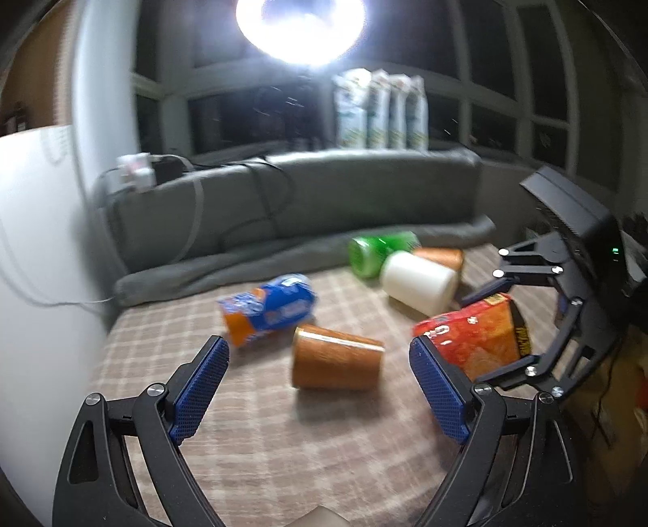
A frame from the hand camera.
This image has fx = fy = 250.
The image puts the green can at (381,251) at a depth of 40.4cm.
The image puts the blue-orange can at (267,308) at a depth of 29.8cm.
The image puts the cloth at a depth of 20.2cm.
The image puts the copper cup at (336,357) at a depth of 22.3cm.
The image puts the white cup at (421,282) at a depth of 31.2cm.
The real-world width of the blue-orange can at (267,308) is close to 6.2cm.
